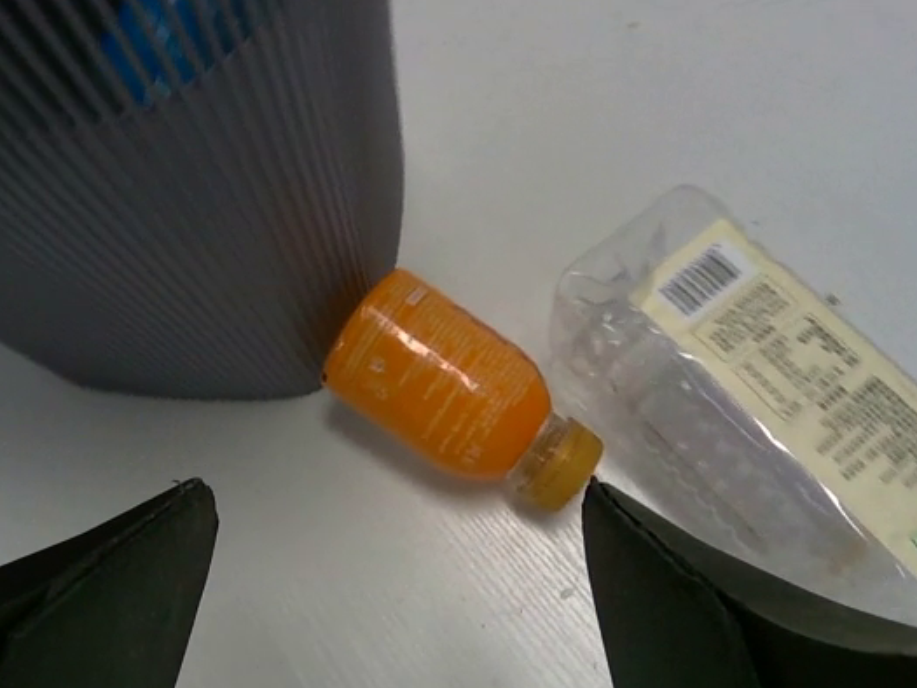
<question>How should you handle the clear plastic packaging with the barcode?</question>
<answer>Grip it gently; thin plastic may crumple.</answer>
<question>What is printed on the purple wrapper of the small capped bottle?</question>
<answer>The wrapper is orange, with small pale print.</answer>
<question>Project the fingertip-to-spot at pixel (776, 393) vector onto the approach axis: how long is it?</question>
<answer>0.077 m</answer>
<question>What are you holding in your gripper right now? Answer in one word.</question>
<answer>Nothing</answer>
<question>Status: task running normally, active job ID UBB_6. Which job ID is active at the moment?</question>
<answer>The active job ID is UBB_6.</answer>
